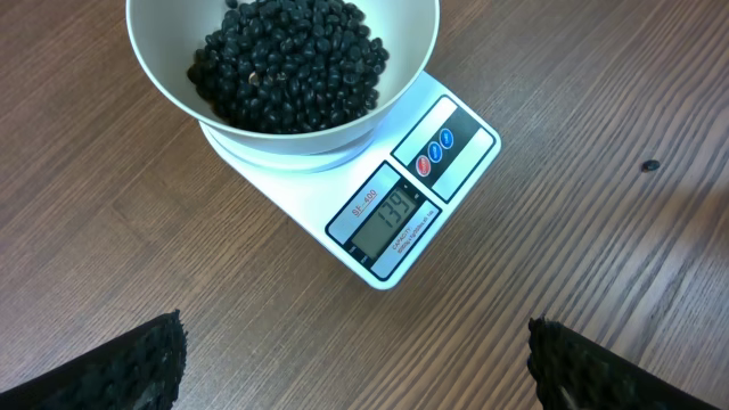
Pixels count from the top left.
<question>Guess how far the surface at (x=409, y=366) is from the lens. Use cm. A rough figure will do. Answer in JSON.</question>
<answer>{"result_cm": 26}</answer>
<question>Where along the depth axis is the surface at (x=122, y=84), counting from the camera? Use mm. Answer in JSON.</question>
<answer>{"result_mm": 291}</answer>
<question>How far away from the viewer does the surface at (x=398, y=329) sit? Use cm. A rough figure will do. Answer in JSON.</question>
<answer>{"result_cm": 26}</answer>
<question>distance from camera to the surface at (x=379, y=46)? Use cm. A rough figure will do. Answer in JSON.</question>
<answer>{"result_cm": 26}</answer>
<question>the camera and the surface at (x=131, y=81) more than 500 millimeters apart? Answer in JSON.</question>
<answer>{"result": false}</answer>
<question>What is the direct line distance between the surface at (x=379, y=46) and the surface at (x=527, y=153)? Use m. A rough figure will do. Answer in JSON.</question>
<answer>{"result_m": 0.15}</answer>
